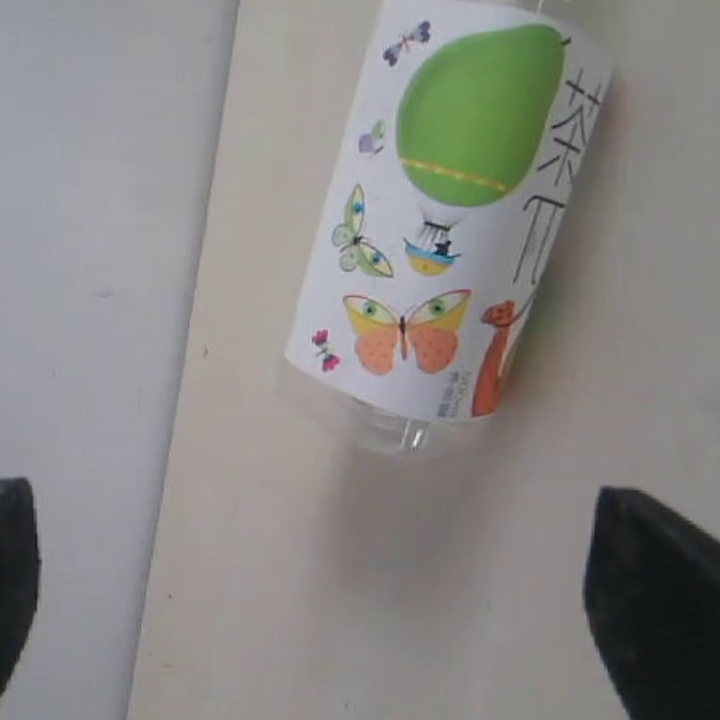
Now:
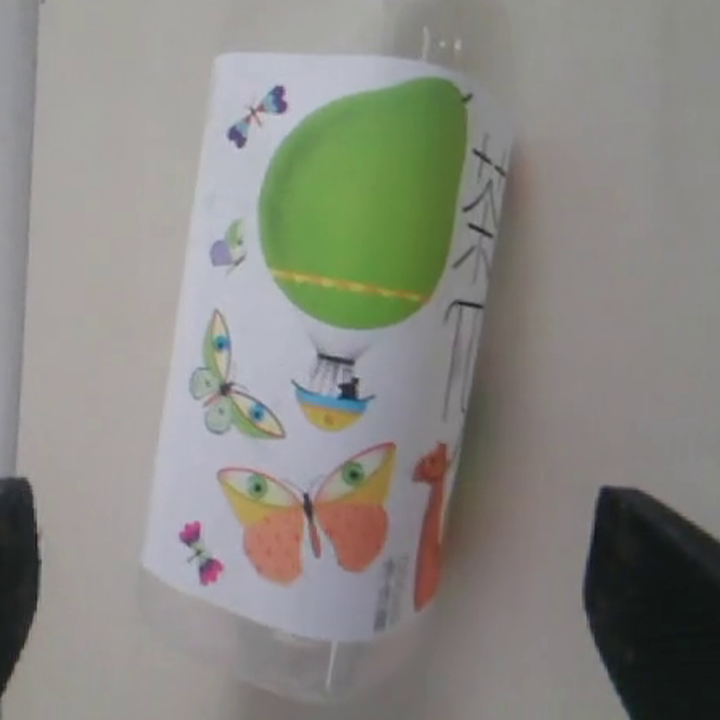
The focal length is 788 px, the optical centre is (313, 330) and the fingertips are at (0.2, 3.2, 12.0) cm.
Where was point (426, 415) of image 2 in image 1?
[499, 276]
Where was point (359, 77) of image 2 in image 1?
[485, 20]
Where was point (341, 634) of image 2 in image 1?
[414, 414]
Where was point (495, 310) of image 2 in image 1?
[576, 210]
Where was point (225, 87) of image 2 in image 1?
[386, 19]
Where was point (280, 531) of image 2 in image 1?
[381, 340]
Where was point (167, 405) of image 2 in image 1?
[315, 249]
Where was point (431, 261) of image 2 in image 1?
[518, 162]
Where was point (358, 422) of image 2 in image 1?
[445, 272]
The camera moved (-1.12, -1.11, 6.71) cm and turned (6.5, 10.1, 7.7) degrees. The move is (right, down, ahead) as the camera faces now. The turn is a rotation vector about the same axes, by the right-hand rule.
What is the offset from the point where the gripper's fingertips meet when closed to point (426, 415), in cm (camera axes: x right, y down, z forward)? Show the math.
Match in image 1: (499, 276)
Lens distortion: small
Without the rotation = (499, 276) rotated by (-6.5, -10.1, -7.7) degrees = (354, 351)
Disparity in x = 354 - 426 = -72 px
Pixels from centre = 354 - 313 = 41 px
Depth = (focal length * move right - pixels from centre * move ahead) / disparity = (788 * (-1.12) - 41 * 6.71) / (-72) = (-882.56 - 275.11) / (-72) = -1157.67 / (-72) = 16.1 cm
Right of the camera = (x - centre x) * depth / focal length = (426 - 313) * 16.1 / 788 = 2.3 cm
Down from the camera = (y - centre y) * depth / focal length = (415 - 330) * 16.1 / 788 = 1.7 cm
Offset = (right, down, depth) - fingertips = (2.3, 1.7, 16.1) - (0.2, 3.2, 12.0) = (2.1, -1.5, 4.1) cm
Would closing now pinch that exact spot? no
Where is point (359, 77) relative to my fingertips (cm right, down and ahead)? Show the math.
Match in image 1: (485, 20)
Lens distortion: small
Without the rotation = (485, 20) rotated by (-6.5, -10.1, -7.7) degrees = (305, 114)
Disparity in x = 305 - 359 = -54 px
Pixels from centre = 305 - 313 = -8 px
Depth = (focal length * move right - pixels from centre * move ahead) / disparity = (788 * (-1.12) - (-8) * 6.71) / (-54) = (-882.56 - (-53.68)) / (-54) = -828.88 / (-54) = 15.3 cm
Right of the camera = (x - centre x) * depth / focal length = (359 - 313) * 15.3 / 788 = 0.9 cm
Down from the camera = (y - centre y) * depth / focal length = (77 - 330) * 15.3 / 788 = -4.9 cm
Offset = (right, down, depth) - fingertips = (0.9, -4.9, 15.3) - (0.2, 3.2, 12.0) = (0.7, -8.1, 3.3) cm
Would closing now pinch that exact spot? no
